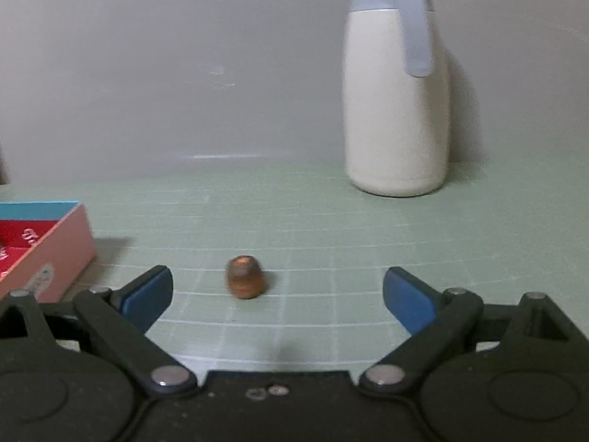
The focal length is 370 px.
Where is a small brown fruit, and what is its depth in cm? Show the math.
Pixel: (245, 278)
Edge pixels: (234, 258), (255, 298)
Size in pixels = √((255 - 234)² + (298 - 258)²) = 45 px
Physical size ≈ 3.4 cm
Depth = focal length × physical size / size in pixels = 370 × 3.4 / 45 = 28.0 cm
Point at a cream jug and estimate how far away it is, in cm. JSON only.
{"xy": [396, 106], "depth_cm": 36.9}
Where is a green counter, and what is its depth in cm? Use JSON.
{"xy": [509, 234], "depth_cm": 30.8}
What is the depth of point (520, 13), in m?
0.419
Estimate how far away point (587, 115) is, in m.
0.447
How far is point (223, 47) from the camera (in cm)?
50.4
